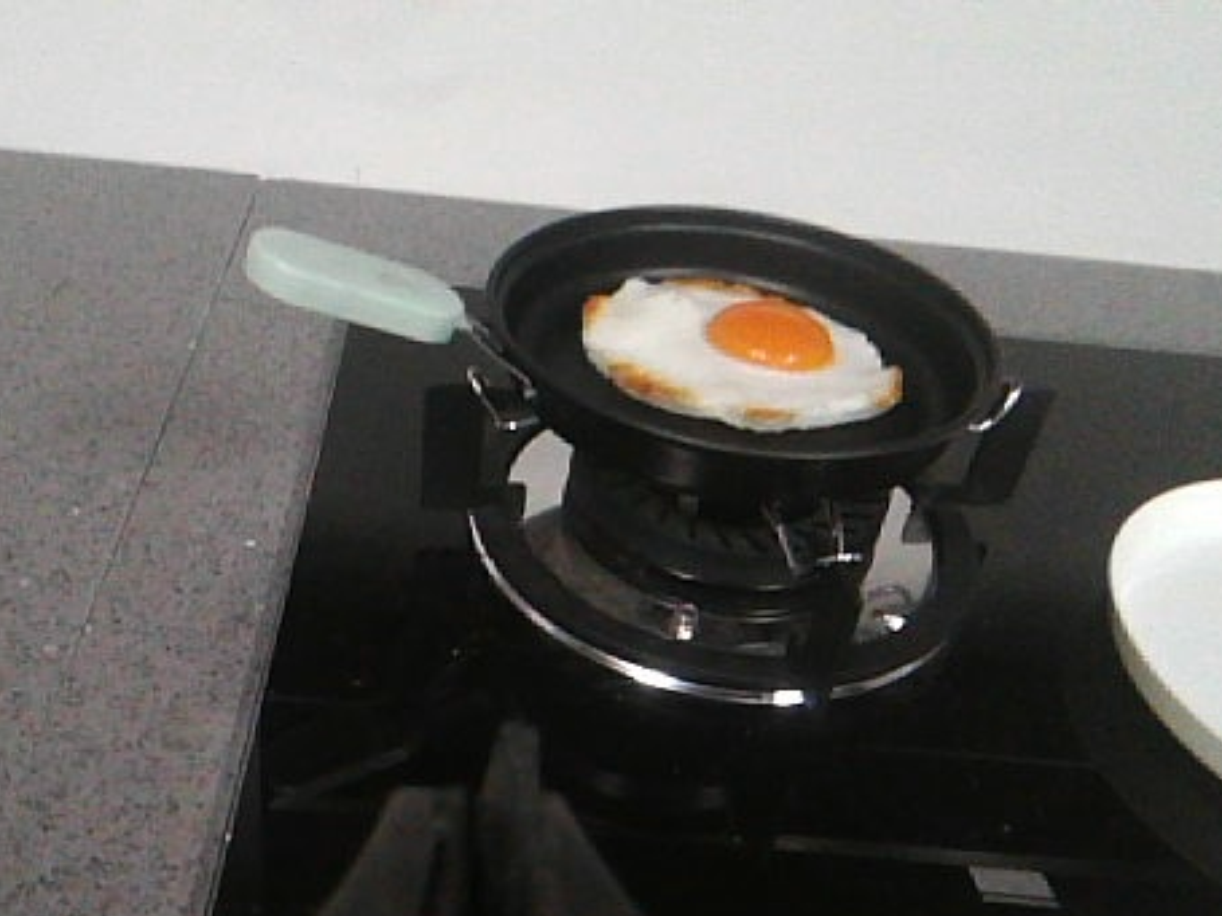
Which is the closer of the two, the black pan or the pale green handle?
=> pale green handle
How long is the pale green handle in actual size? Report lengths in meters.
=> 0.065
